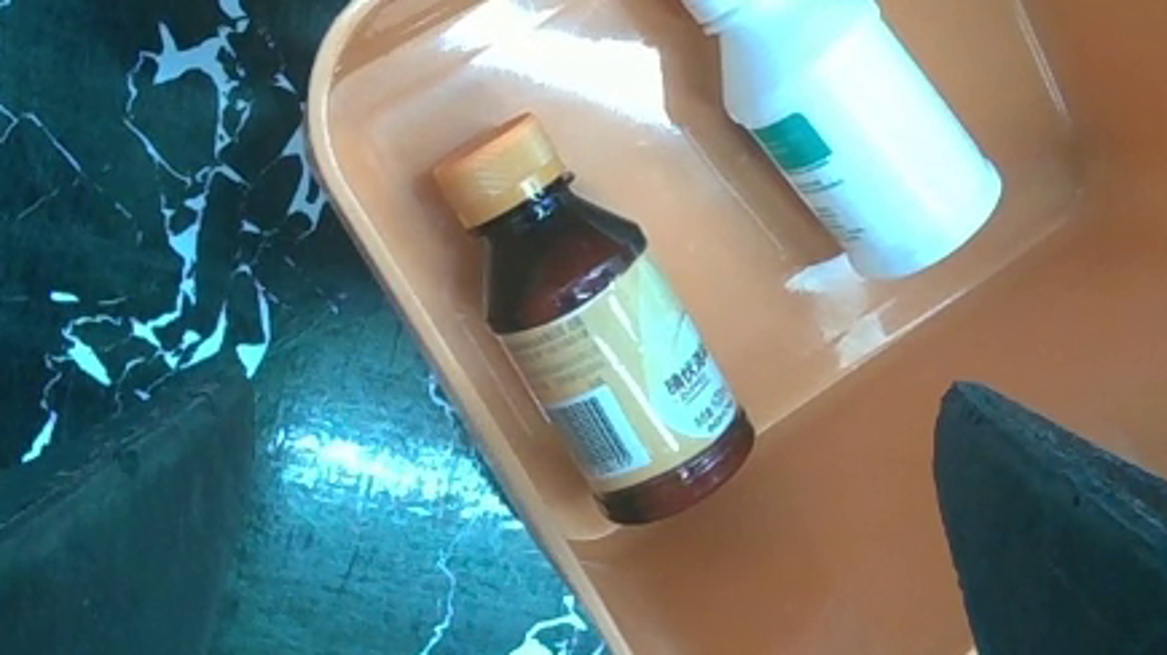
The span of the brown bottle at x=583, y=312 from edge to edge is 4.0 cm.
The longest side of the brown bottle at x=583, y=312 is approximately 10.0 cm.
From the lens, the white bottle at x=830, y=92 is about 28.1 cm away.
